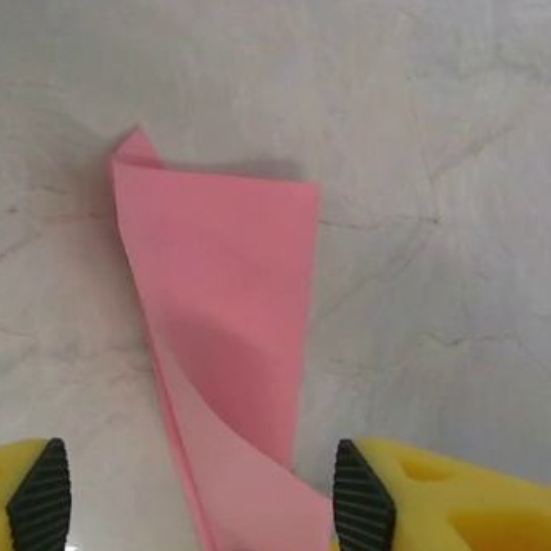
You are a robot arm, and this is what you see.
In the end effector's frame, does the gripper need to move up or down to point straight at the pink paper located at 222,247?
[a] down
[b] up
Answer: [a] down
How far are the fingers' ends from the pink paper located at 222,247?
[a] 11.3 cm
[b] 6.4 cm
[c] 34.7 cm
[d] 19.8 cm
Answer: [a] 11.3 cm
